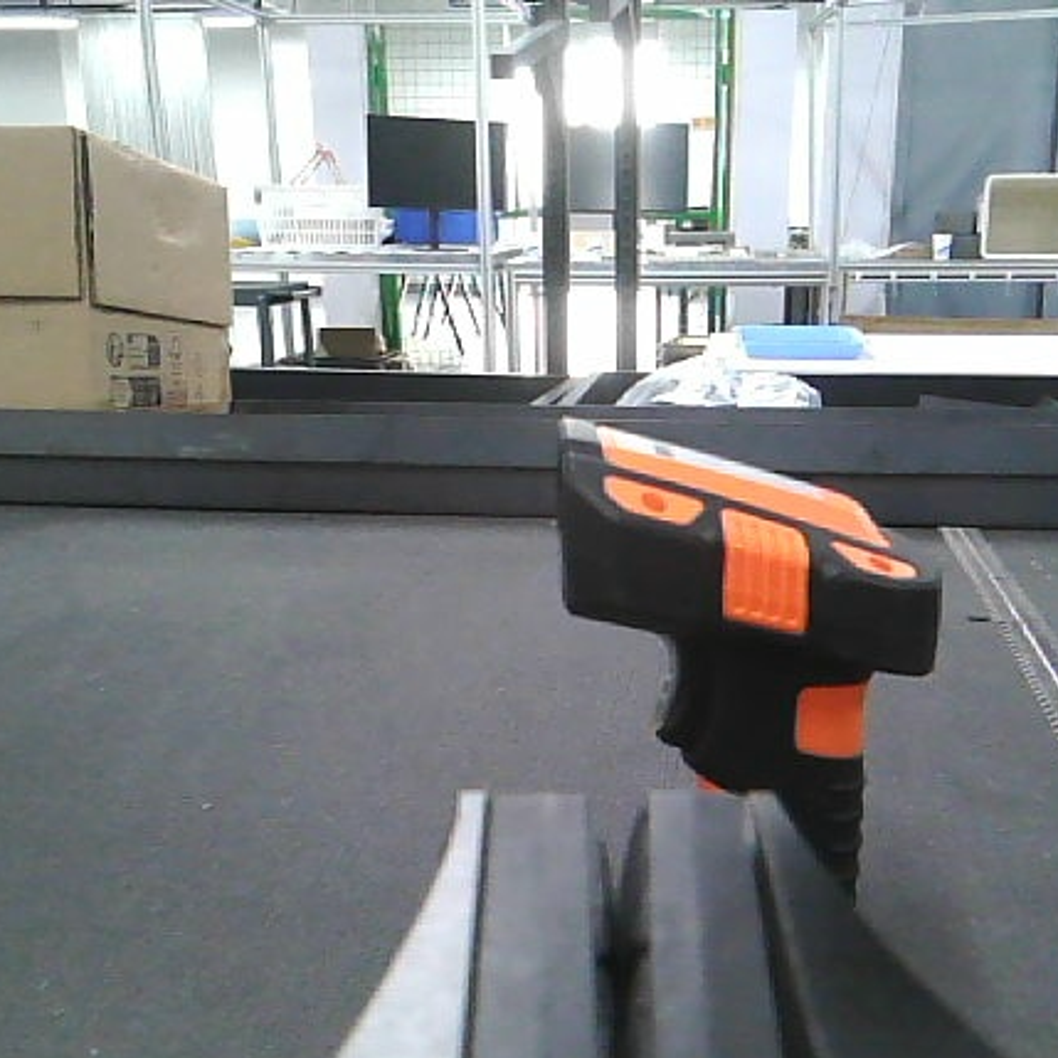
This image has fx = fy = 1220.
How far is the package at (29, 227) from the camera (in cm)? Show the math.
Real size ≈ 21.4 cm
Opposite edges: (29, 129), (29, 405)
Size in pixels = 405 - 129 = 276 px
Distance = focal length × real size / size in pixels = 1220 × 21.4 / 276 = 94.6 cm
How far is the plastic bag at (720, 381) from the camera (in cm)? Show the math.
Real size ≈ 23.4 cm
Opposite edges: (640, 380), (805, 383)
Size in pixels = √((805 - 640)² + (383 - 380)²) = 165 px
Distance = focal length × real size / size in pixels = 1220 × 23.4 / 165 = 173.0 cm
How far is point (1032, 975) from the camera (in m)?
0.39
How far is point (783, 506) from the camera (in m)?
0.29
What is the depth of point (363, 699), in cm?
61.2
